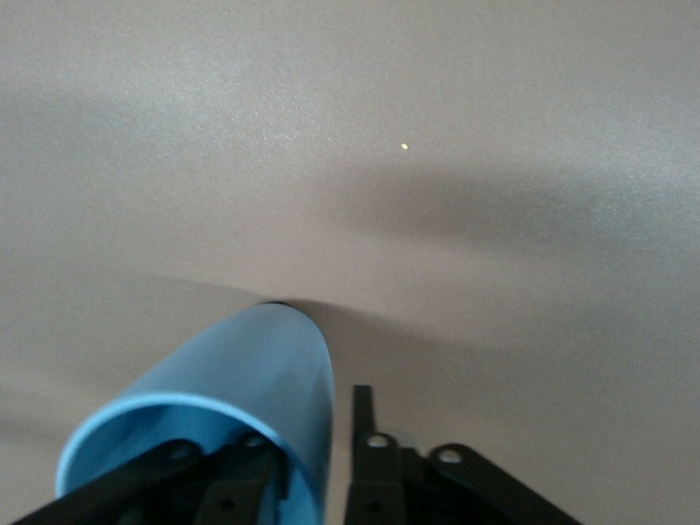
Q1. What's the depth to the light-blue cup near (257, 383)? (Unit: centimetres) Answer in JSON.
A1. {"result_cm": 12.4}

